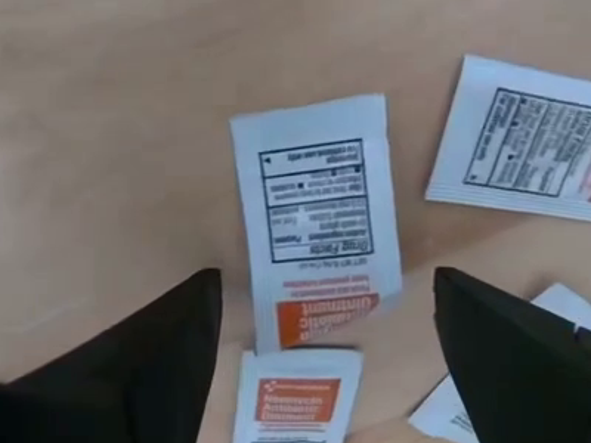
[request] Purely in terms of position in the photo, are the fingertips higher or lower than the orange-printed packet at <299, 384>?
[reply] The fingertips are higher in the photo.
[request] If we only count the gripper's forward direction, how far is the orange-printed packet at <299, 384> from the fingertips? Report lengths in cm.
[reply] 0.6 cm more.
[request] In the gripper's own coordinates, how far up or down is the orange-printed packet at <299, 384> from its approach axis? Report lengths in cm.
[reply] It's 3.1 cm down.
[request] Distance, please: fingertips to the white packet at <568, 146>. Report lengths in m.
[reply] About 0.062 m straight-line.
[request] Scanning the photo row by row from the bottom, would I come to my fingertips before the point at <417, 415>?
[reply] No.
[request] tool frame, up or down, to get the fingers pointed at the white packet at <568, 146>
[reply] The gripper should go up.
